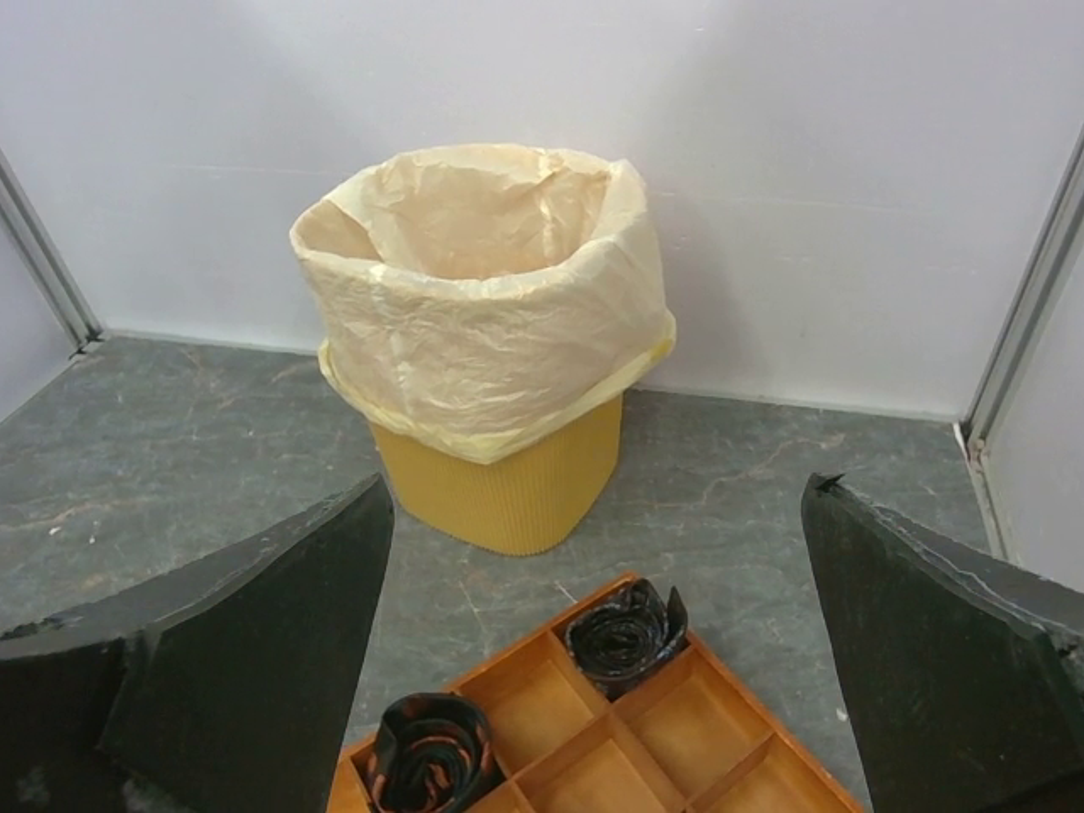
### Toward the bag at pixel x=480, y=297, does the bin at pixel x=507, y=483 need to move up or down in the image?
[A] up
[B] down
[A]

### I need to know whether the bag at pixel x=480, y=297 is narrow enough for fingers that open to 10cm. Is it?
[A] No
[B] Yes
[A]

